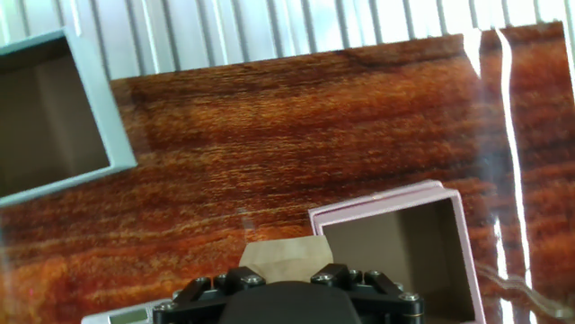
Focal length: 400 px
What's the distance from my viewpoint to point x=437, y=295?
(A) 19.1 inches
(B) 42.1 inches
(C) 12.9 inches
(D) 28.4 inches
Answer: (A) 19.1 inches
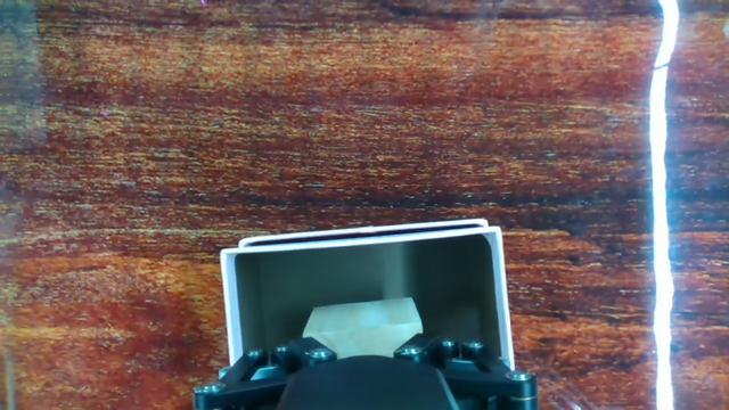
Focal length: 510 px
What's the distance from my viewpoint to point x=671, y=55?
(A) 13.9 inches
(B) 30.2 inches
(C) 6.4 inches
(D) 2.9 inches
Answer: (A) 13.9 inches
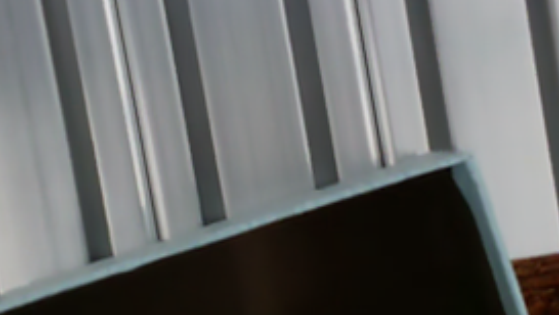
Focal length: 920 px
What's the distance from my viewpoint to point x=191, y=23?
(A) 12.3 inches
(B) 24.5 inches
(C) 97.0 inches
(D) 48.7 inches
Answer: (A) 12.3 inches
